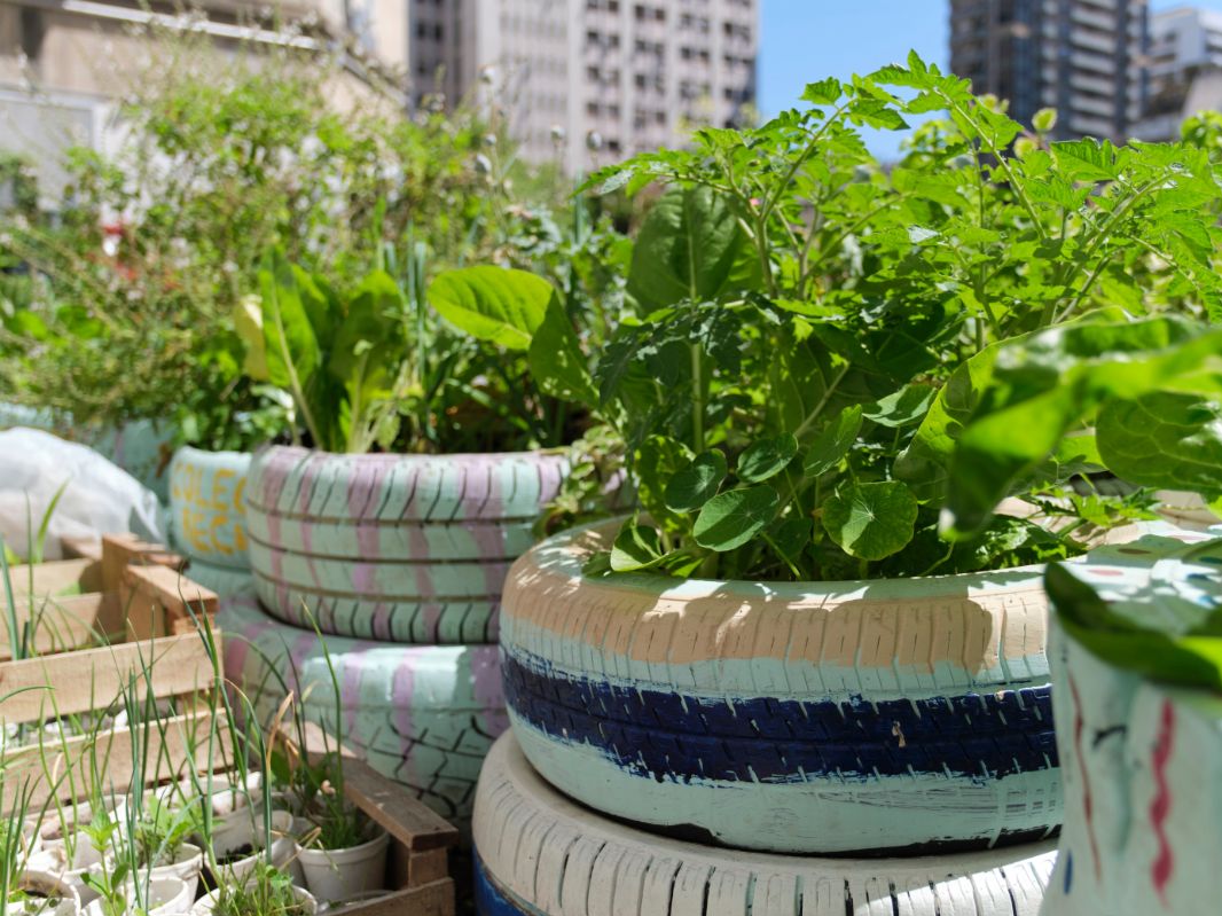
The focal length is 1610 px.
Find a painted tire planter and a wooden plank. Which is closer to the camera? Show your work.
Painted tire planter: at (785, 704), depth ≈ 138.8 cm
Wooden plank: at (397, 811), depth ≈ 176.3 cm
Compare the depths: 138.8 < 176.3
Closer to the camera: painted tire planter
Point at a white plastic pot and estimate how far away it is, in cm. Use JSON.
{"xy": [259, 843], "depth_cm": 178.5}
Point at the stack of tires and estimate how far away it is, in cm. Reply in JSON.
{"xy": [383, 601], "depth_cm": 209.3}
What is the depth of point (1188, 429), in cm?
113.8
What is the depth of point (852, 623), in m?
1.39
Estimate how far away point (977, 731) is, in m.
1.39
